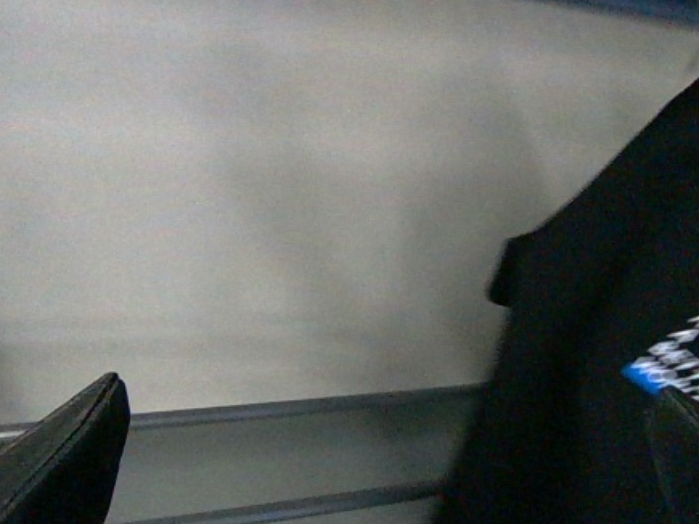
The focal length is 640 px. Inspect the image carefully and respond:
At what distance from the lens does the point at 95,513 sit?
88 millimetres

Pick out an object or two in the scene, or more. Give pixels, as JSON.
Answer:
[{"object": "shirt", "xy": [614, 452]}]

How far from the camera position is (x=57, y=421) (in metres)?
0.08

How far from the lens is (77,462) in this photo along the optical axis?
0.262ft

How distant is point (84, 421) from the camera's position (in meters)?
0.08

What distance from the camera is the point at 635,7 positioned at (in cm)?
34.2

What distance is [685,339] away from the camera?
0.47m
